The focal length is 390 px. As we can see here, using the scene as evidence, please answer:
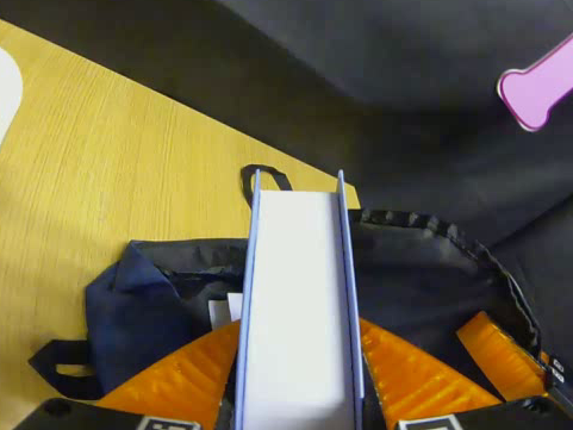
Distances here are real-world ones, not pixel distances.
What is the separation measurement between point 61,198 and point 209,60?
0.275m

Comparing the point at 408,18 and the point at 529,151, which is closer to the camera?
the point at 408,18

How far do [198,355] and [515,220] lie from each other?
0.770 meters

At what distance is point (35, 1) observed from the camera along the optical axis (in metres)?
0.314

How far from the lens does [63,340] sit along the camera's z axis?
261 mm

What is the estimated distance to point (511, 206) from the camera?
67.3 cm

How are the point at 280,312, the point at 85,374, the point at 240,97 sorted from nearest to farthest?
the point at 280,312 < the point at 85,374 < the point at 240,97

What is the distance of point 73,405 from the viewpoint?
7.3 cm

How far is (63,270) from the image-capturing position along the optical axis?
0.992 ft

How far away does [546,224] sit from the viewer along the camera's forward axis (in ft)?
2.255

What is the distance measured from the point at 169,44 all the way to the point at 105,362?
0.412 metres

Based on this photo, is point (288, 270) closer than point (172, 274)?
Yes

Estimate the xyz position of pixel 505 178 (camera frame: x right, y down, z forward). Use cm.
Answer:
(40.7, -6.8, 62.4)

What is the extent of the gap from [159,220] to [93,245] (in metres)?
0.089

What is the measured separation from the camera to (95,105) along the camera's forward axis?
0.410 metres

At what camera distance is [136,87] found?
0.473 metres

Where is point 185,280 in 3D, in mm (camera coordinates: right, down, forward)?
(-94, 71, 343)

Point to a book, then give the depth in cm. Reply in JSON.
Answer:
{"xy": [298, 366], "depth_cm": 11.2}
